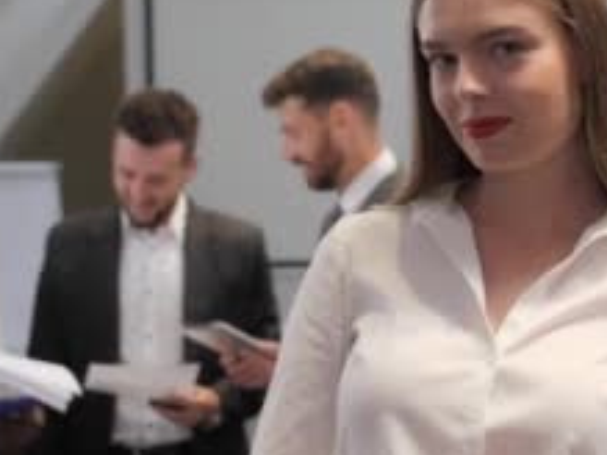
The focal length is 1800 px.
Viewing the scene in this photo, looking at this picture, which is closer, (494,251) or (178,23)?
(494,251)

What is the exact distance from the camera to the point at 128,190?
3.52m

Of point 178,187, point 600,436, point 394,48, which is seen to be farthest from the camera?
point 394,48

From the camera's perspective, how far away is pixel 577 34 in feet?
4.52

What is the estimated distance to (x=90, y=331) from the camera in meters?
3.56

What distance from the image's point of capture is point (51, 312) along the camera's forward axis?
359cm

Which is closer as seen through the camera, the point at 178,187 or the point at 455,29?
the point at 455,29

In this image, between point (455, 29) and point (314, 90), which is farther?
point (314, 90)

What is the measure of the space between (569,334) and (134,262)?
2260mm

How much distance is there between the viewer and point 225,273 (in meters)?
3.58

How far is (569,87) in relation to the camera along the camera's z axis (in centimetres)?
139

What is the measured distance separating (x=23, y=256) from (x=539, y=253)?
749cm

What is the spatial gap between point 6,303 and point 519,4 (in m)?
7.51

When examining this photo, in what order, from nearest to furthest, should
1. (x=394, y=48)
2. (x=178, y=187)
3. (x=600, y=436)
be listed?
(x=600, y=436), (x=178, y=187), (x=394, y=48)

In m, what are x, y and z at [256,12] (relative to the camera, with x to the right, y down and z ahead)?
(-0.24, -1.11, 9.35)

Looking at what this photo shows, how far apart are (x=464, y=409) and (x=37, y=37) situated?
8.82m

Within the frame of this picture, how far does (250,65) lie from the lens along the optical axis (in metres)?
9.37

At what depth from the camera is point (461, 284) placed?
1436 mm

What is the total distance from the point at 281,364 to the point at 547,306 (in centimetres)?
23

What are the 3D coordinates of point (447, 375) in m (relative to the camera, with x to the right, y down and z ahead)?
(0.11, 0.11, 1.39)

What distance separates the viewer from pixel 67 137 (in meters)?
13.1

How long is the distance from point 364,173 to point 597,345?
7.31 feet

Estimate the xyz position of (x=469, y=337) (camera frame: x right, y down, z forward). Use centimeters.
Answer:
(13, 9, 141)
